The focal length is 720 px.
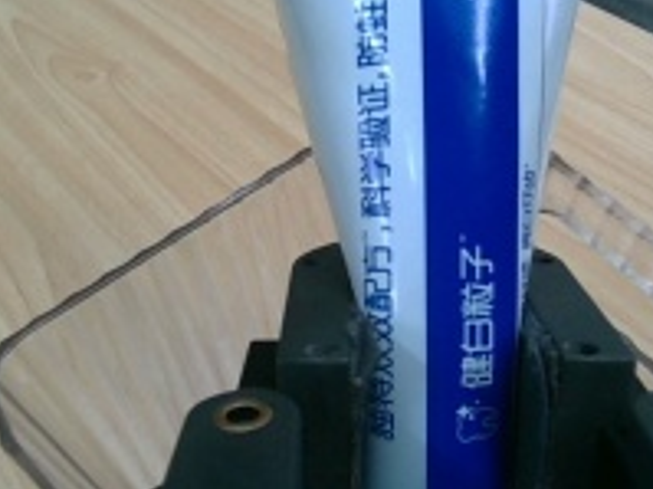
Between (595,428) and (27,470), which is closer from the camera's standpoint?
(595,428)

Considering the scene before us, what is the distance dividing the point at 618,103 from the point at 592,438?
0.252 meters

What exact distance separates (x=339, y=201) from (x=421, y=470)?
0.032 m

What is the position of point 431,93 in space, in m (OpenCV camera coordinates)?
(0.011, -0.016, 0.074)

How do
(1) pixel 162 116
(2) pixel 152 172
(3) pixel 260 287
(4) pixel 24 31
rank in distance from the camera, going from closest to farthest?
(3) pixel 260 287
(2) pixel 152 172
(1) pixel 162 116
(4) pixel 24 31

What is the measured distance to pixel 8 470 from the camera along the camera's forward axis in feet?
0.673

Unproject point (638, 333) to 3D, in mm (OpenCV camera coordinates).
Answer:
(100, 29, 224)

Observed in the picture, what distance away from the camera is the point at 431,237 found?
77 millimetres

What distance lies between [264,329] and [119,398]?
48 millimetres

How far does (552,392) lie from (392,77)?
0.121 feet

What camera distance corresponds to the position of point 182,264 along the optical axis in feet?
0.818

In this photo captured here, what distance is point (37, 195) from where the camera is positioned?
0.899 ft

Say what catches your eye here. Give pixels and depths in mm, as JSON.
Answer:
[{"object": "tube", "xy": [438, 162], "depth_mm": 75}]

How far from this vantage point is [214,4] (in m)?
0.350

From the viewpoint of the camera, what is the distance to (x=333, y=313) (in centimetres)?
8.3

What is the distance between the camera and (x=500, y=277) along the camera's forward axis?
0.078 metres

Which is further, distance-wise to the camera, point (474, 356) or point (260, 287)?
point (260, 287)

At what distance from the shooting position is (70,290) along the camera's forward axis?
0.803 feet
